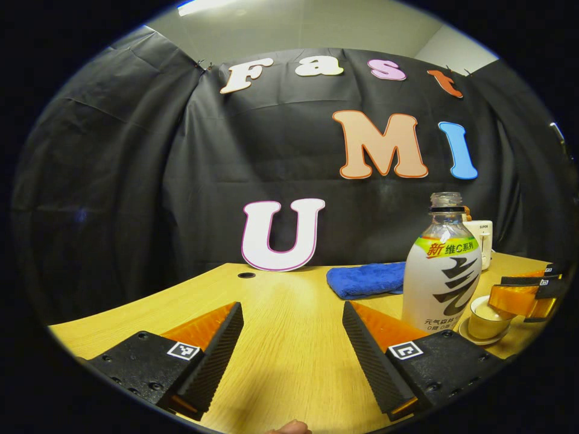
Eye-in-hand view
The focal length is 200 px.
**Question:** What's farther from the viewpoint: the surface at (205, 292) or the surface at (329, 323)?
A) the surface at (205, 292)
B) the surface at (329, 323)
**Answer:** A

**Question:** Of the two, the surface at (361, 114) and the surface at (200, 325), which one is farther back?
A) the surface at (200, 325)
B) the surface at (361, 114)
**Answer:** B

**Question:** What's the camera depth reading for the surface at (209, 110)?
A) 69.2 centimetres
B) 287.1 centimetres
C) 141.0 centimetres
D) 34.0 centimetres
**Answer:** A

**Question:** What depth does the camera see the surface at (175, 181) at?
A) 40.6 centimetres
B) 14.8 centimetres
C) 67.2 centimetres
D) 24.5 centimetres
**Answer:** C

